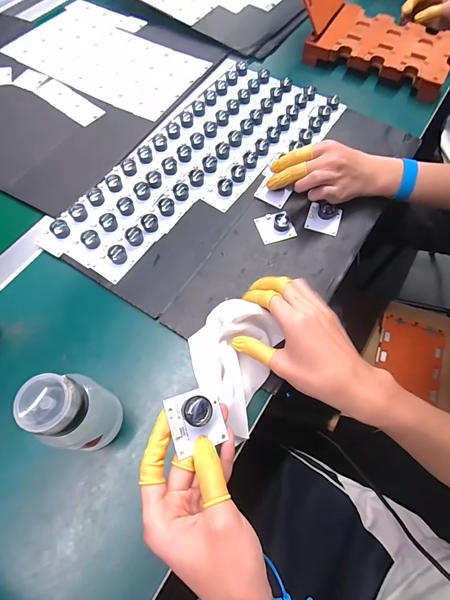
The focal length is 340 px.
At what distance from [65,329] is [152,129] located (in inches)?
13.51

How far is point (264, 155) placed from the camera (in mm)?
513

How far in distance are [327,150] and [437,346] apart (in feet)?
2.407

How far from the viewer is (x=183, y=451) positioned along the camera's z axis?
26.1cm

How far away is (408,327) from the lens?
3.073 feet

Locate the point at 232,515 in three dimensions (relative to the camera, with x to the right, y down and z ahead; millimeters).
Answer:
(5, 147, 229)

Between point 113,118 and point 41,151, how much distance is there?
0.128 meters

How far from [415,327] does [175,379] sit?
81.1 cm

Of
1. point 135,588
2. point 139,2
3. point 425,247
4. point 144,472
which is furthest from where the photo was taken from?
point 425,247

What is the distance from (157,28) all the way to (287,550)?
0.928 metres

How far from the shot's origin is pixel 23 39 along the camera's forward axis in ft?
2.104

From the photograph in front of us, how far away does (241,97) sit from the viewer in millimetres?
564

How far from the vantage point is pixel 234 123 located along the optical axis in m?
0.546

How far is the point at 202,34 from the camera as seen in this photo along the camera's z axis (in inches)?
25.77

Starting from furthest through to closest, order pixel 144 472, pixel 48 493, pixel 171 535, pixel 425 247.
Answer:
1. pixel 425 247
2. pixel 48 493
3. pixel 144 472
4. pixel 171 535

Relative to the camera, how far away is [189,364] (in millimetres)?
380

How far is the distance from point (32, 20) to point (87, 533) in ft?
2.990

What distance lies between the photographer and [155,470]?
0.251 m

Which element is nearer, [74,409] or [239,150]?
[74,409]

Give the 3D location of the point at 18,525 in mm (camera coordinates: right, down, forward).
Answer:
(-196, 214, 319)

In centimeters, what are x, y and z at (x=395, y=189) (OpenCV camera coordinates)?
(23.2, -15.0, 45.7)

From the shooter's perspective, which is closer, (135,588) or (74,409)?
(74,409)

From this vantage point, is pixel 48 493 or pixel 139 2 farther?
pixel 139 2
